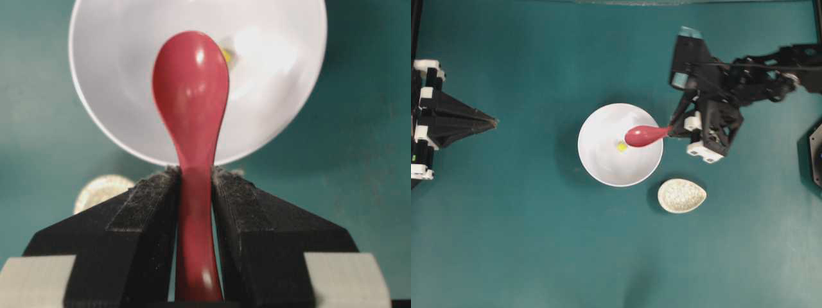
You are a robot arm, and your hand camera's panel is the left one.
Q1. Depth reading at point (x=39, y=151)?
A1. Roughly 34.2 centimeters

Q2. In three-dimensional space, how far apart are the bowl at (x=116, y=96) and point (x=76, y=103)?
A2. Roughly 7.4 centimeters

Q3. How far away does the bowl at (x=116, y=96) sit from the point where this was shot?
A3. Roughly 27.5 centimeters

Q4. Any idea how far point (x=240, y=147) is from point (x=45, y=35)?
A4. Roughly 19.8 centimeters

